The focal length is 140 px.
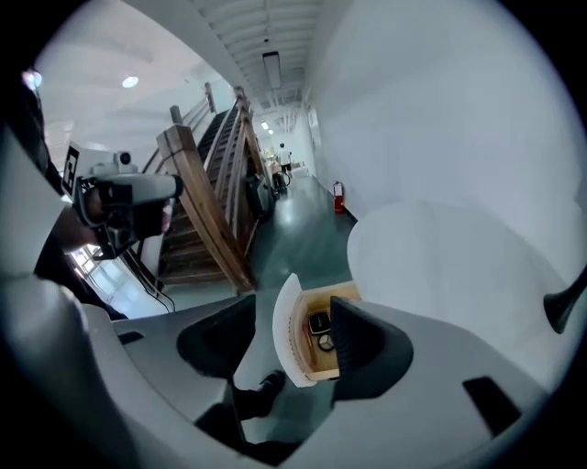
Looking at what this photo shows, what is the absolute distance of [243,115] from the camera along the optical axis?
1965mm

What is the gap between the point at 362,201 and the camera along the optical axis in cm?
133.7

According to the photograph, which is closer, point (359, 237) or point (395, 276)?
point (395, 276)

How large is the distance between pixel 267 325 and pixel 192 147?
1.284 meters

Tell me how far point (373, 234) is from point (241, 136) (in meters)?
2.395

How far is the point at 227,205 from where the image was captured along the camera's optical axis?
115.6cm

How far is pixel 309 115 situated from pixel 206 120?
113.35 inches

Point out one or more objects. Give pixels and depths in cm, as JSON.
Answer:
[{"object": "wooden staircase", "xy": [206, 201], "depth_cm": 73.2}, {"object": "makeup", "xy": [319, 323], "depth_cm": 36.7}]

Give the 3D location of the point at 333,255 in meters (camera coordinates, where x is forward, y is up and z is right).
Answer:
(1.359, -0.247, 0.419)

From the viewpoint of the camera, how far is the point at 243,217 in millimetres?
1647

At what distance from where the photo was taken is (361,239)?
31.4cm

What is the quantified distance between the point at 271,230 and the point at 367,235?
1729 millimetres

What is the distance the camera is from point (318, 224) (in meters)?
1.870

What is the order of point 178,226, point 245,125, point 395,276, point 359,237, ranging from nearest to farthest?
point 395,276 < point 359,237 < point 178,226 < point 245,125

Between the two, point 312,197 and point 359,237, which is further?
point 312,197

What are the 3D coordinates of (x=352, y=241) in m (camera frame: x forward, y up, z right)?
(0.317, -0.025, 0.146)

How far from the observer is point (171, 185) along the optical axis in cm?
11.4

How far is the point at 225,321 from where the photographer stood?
0.060 meters
